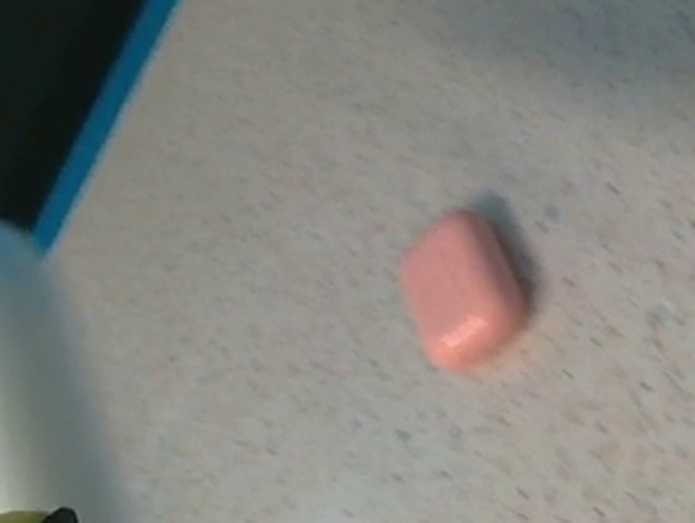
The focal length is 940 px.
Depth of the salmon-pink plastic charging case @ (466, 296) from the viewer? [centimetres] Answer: About 34.5 centimetres from the camera.
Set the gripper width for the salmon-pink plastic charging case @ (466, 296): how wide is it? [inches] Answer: Something like 1.7 inches.
